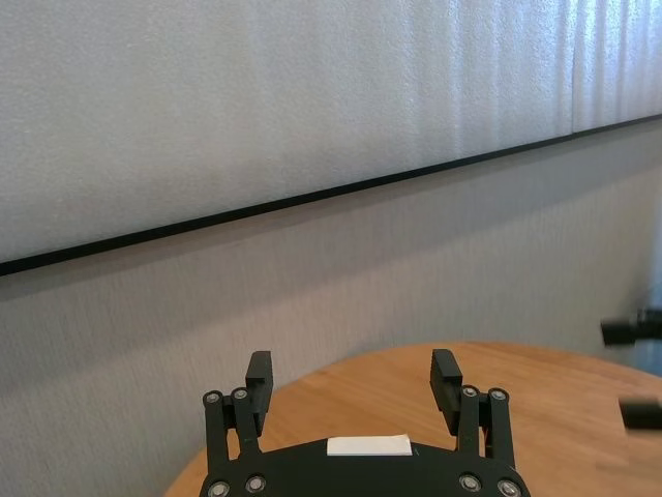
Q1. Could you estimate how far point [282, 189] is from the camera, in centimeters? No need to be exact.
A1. 48 centimeters

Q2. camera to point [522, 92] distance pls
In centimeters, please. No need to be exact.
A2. 66 centimeters

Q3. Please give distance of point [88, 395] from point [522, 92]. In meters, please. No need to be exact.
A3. 0.74 meters

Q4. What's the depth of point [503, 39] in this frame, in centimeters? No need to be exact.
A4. 61 centimeters

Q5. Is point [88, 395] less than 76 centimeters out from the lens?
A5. yes

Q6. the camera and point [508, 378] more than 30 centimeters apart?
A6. yes

